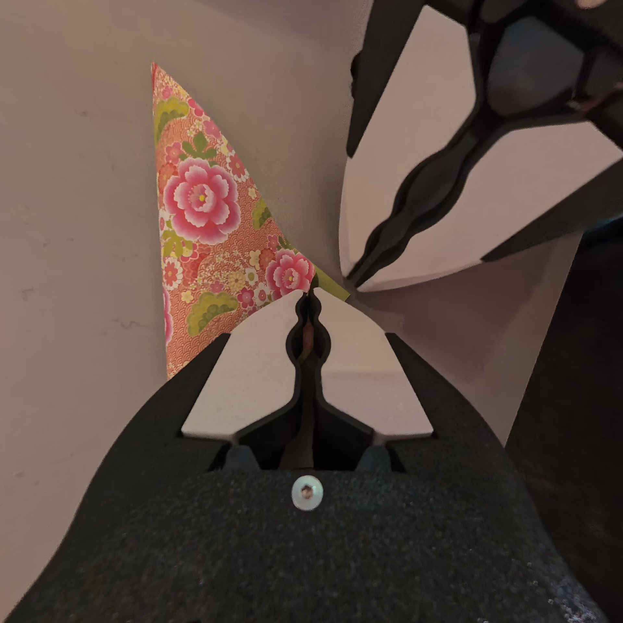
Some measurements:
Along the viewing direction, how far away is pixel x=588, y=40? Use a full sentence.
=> From the lens, pixel x=588, y=40 is about 6.2 centimeters away.
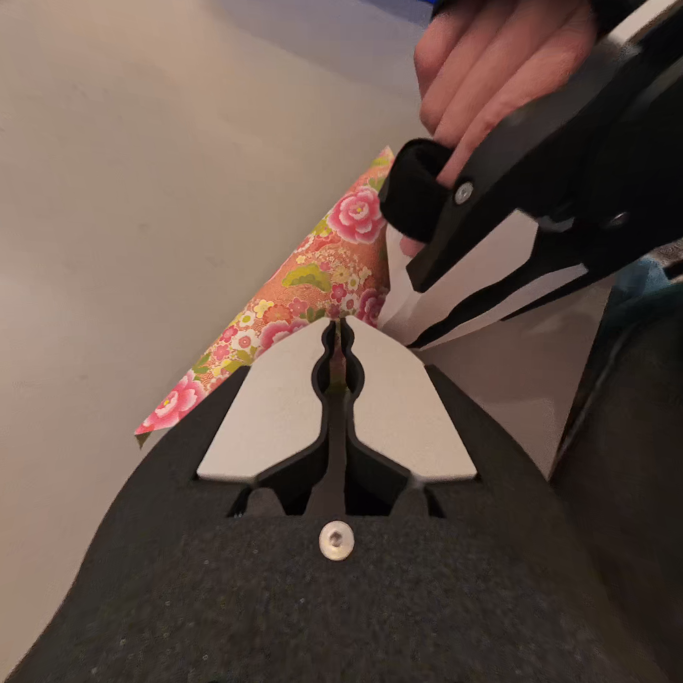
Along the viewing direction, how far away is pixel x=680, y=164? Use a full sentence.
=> From the lens, pixel x=680, y=164 is about 7.3 centimeters away.
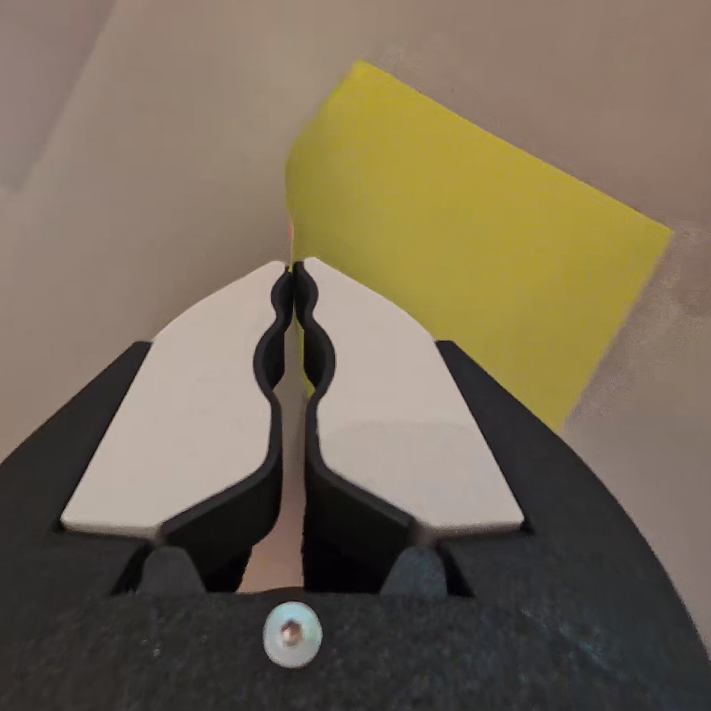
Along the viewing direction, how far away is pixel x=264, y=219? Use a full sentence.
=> From the lens, pixel x=264, y=219 is about 21.3 centimeters away.
